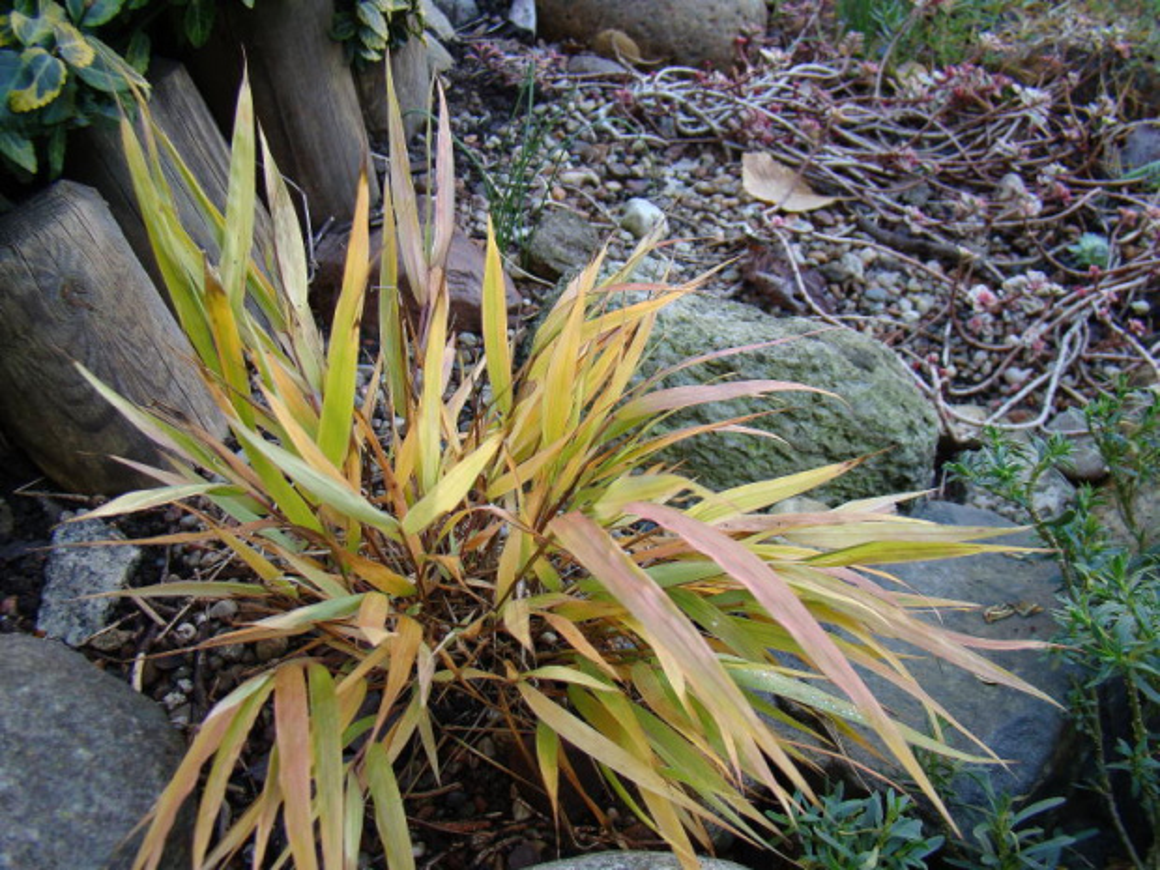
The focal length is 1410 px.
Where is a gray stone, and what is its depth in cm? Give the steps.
Location: (975, 696)
Opposite edges: (971, 509), (1005, 790)
Apparent size = √((1005 − 971)² + (790 − 509)²) = 283 px
Real size ≈ 17.6 cm
Depth = focal length × real size / apparent size = 1410 × 17.6 / 283 = 87.7 cm
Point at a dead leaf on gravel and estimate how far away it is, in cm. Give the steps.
Location: (779, 184)
Opposite edges: (741, 163), (824, 206)
Apparent size = √((824 − 741)² + (206 − 163)²) = 93 px
Real size ≈ 9.1 cm
Depth = focal length × real size / apparent size = 1410 × 9.1 / 93 = 138.0 cm
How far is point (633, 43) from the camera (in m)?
1.517
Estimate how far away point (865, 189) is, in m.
1.391
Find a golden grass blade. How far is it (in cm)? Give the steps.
Location: (796, 625)
Opposite edges: (642, 502), (949, 820)
Apparent size = √((949 − 642)² + (820 − 502)²) = 442 px
Real size ≈ 20.5 cm
Depth = focal length × real size / apparent size = 1410 × 20.5 / 442 = 65.4 cm
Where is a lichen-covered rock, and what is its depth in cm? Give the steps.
Location: (807, 416)
Opposite edges: (653, 345), (934, 453)
Apparent size = √((934 − 653)² + (453 − 345)²) = 301 px
Real size ≈ 22.3 cm
Depth = focal length × real size / apparent size = 1410 × 22.3 / 301 = 104.5 cm
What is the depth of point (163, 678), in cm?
85.6
